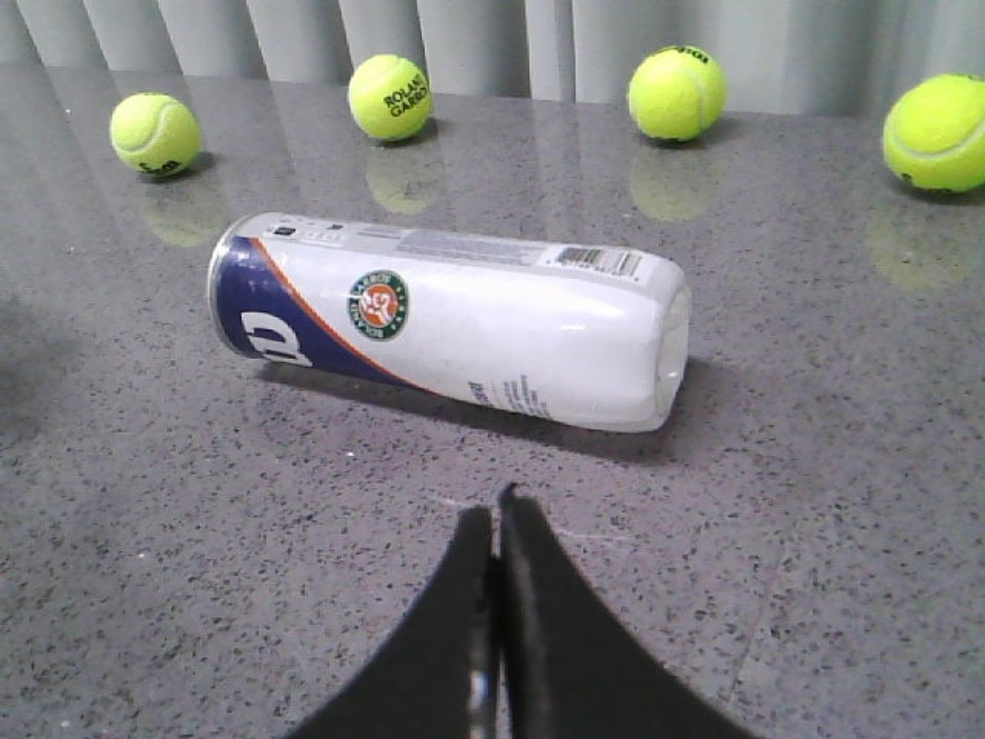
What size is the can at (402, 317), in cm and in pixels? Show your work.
True size ~ 21.1 cm
Opposite edges: (208, 298), (686, 346)
Size in the image = sqrt((686 - 208)**2 + (346 - 298)**2) = 480 px
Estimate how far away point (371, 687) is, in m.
0.069
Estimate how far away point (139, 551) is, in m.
0.294
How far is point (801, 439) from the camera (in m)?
0.302
